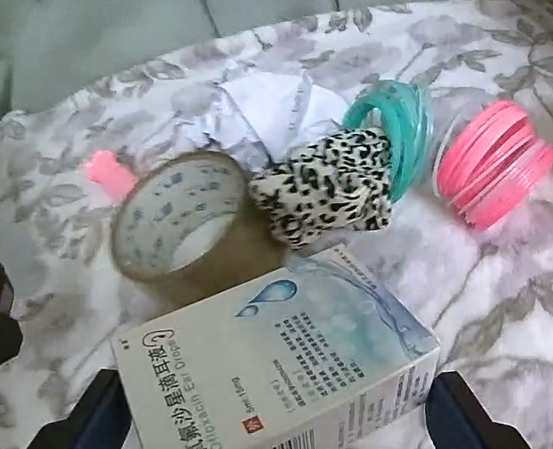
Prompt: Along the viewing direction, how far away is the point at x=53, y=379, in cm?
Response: ~26.4 centimetres

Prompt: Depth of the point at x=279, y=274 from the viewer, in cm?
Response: ~12.4 centimetres

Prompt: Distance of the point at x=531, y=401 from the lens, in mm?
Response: ~172 millimetres

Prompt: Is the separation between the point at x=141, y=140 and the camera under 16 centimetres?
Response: nope

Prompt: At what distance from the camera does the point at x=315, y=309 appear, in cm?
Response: ~11.3 centimetres

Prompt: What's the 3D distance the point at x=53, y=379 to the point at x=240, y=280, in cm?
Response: ~14.7 centimetres

